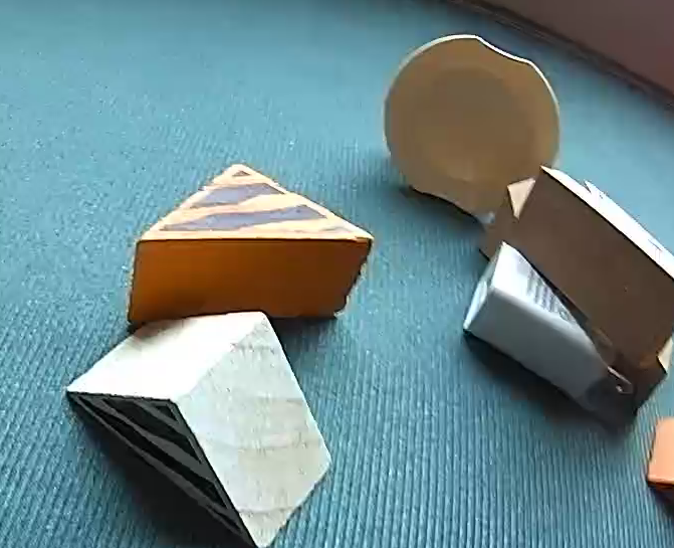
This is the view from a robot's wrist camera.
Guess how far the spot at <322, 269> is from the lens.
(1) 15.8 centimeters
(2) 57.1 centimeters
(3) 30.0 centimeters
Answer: 1
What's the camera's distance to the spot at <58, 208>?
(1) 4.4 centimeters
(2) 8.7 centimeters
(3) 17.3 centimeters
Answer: 3
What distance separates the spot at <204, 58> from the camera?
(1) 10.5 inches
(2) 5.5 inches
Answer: 1
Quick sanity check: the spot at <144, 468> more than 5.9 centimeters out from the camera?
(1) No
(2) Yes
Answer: 2
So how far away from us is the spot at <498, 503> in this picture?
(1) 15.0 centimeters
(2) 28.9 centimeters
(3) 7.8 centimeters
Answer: 1
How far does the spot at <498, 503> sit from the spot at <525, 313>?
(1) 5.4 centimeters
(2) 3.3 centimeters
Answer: 1
